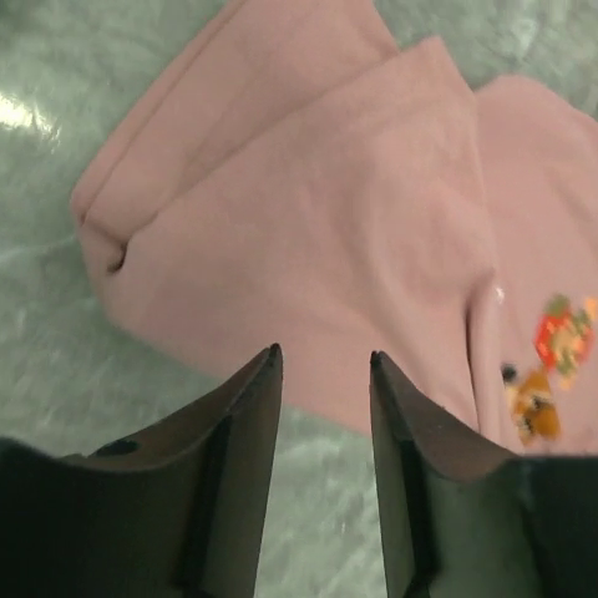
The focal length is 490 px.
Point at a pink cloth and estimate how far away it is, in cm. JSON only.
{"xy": [312, 192], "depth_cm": 28.0}
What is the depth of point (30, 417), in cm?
22.6
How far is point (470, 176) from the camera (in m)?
0.346
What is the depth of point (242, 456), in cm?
9.5
